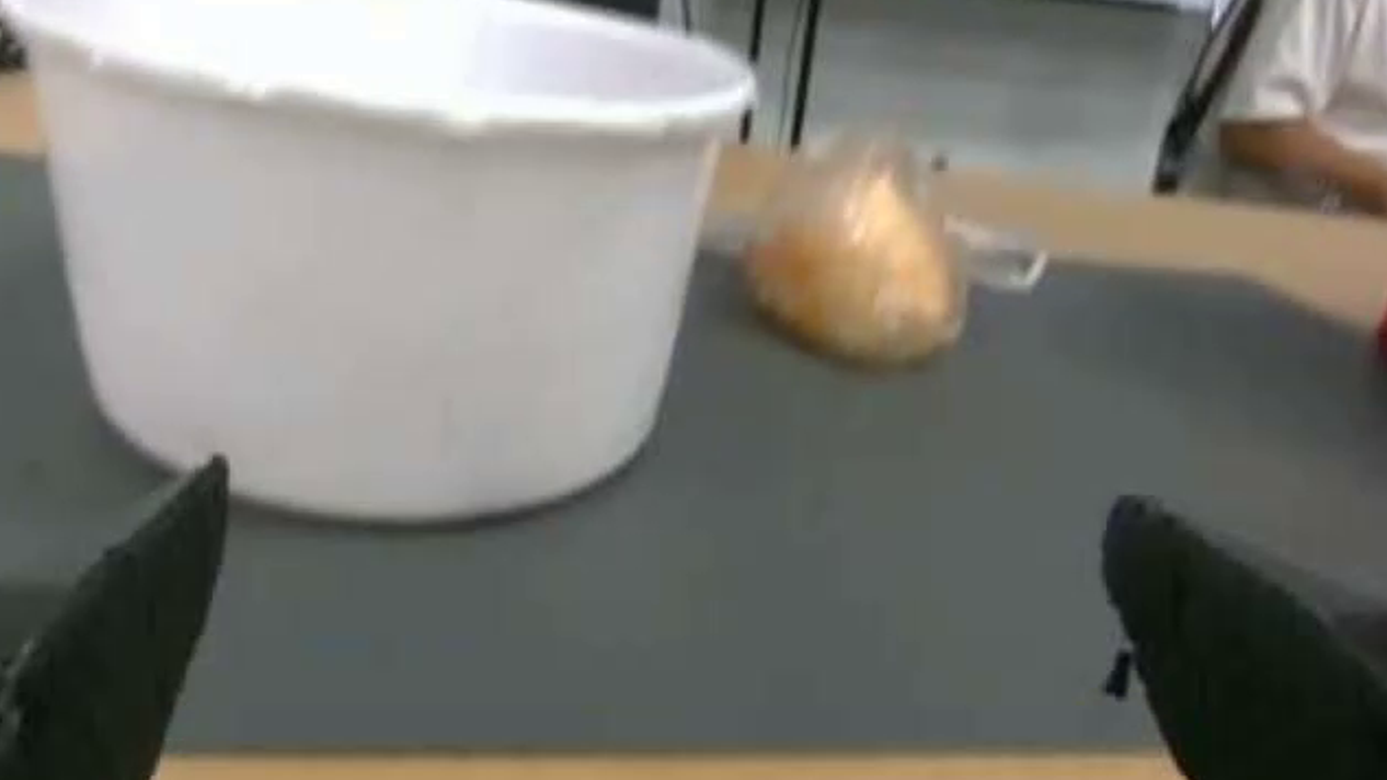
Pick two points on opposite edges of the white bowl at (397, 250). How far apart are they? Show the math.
True size ≈ 18.2 cm
Edge pixels: (54, 197), (682, 295)
Size in pixels = √((682 − 54)² + (295 − 197)²) = 636 px
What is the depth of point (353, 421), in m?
0.289
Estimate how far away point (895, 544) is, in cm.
35.1
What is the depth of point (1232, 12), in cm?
202.2
